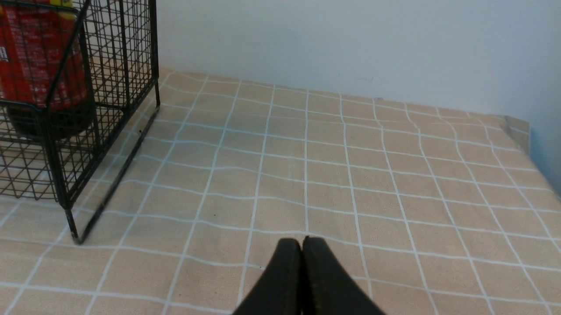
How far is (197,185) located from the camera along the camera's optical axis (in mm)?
418

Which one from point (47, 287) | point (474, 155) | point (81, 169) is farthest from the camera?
point (474, 155)

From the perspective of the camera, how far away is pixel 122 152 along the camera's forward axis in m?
0.44

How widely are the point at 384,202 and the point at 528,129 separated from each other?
358mm

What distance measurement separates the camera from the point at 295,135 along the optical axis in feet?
1.71

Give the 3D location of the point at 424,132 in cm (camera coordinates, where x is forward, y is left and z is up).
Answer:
(57.1, -20.6, 4.1)

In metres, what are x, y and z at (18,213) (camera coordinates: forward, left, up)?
(0.351, 0.231, -0.046)

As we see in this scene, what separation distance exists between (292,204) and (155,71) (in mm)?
243

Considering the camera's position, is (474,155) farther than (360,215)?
Yes

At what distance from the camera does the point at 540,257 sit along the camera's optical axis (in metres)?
0.40

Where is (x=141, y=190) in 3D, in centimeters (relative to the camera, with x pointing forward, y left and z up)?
(39.9, 14.0, -2.9)

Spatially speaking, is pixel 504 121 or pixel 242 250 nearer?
pixel 242 250

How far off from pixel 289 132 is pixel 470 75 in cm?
30.5

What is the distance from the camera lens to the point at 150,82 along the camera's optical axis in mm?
490

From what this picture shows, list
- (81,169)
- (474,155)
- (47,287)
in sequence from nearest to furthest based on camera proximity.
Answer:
1. (47,287)
2. (81,169)
3. (474,155)

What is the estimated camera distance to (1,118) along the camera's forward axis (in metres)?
0.42

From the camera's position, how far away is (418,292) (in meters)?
0.34

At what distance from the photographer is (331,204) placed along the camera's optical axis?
41.9 centimetres

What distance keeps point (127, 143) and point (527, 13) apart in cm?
55.5

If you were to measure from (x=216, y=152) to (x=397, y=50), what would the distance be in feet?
1.04

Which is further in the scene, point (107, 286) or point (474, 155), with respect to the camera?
point (474, 155)

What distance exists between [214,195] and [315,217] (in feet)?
0.35

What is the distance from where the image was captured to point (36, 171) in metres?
0.39
